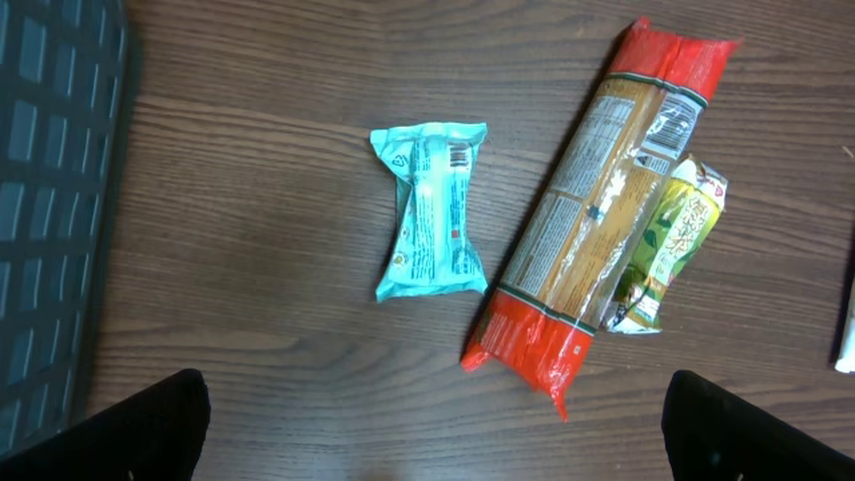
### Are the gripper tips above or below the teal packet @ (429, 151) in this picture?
The gripper tips appear below the teal packet @ (429, 151) in the picture.

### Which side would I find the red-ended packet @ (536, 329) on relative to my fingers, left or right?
Going by the photo, right.

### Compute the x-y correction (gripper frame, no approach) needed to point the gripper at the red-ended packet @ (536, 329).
Move 7.4 centimetres to the right and 11.2 centimetres down.

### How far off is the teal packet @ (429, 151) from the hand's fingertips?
22.8 centimetres away.

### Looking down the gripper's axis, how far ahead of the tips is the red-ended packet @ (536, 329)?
Looks like 17.0 centimetres.

